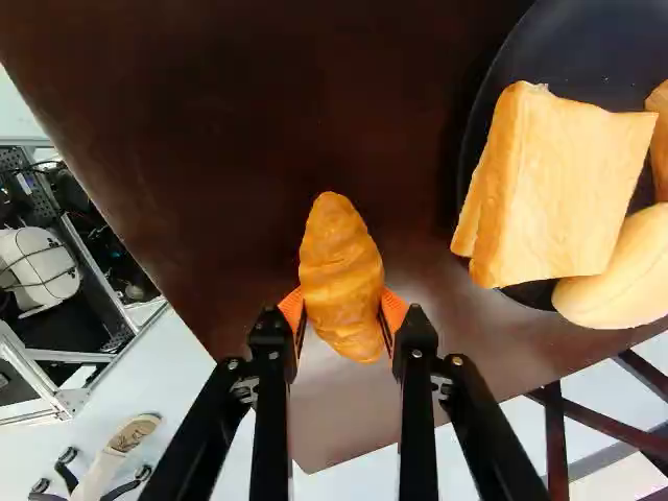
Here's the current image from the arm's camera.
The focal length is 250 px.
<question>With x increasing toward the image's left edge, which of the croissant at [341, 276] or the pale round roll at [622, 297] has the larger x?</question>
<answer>The croissant</answer>
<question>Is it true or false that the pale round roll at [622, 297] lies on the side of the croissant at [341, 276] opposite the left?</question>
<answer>True</answer>
